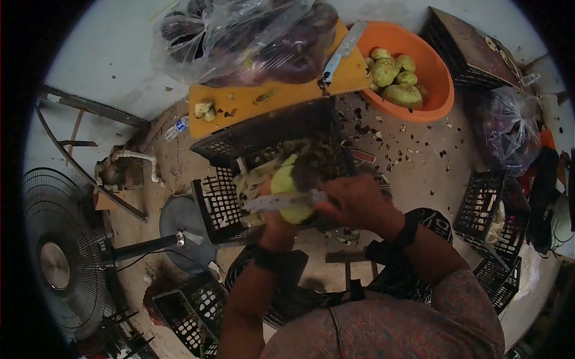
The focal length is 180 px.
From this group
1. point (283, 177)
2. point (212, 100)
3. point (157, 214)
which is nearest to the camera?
point (283, 177)

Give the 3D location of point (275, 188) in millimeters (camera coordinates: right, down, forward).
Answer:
(-45, -2, 288)

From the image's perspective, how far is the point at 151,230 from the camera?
800mm

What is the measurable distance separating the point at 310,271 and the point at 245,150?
568 millimetres

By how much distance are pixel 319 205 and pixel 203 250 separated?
717 mm

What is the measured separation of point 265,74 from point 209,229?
0.480 metres

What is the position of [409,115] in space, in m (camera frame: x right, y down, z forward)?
(0.350, -0.249, 0.500)

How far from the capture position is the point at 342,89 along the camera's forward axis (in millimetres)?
453

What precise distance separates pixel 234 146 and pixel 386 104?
0.554m

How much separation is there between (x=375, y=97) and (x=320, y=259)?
0.661 meters

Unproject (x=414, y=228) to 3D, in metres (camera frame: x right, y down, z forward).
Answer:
(0.179, 0.061, 0.254)

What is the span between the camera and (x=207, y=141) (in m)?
0.524

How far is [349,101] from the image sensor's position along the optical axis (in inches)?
28.36

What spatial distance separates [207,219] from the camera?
0.539 m

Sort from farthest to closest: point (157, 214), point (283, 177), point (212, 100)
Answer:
point (157, 214) → point (212, 100) → point (283, 177)

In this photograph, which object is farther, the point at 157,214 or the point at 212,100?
the point at 157,214

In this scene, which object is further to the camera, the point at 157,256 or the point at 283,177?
the point at 157,256

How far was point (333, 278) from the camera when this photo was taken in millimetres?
723

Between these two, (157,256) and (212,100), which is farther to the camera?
(157,256)

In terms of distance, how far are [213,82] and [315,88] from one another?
273 millimetres

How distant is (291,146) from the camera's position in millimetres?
709

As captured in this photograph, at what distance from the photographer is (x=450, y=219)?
0.672m

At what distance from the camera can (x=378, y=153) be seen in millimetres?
721
